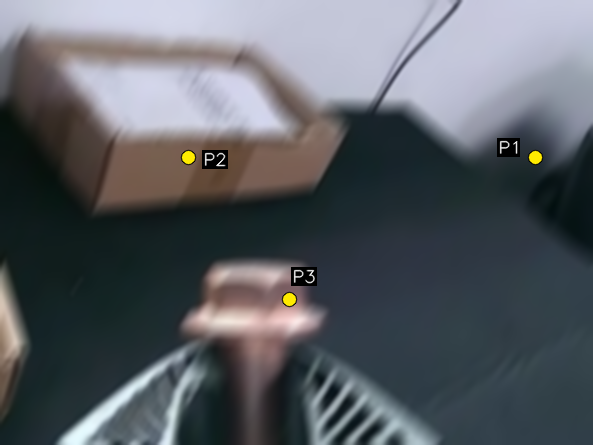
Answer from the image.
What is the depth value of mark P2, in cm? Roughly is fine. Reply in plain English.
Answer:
From the lens, mark P2 is about 45 centimeters away.
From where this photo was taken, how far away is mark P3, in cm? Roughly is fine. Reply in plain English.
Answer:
The camera sees mark P3 at a depth of 13 centimeters.
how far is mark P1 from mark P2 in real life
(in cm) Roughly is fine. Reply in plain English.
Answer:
The Euclidean distance from mark P2 to mark P1 measures 79 centimeters.
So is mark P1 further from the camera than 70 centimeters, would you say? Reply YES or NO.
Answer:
YES.
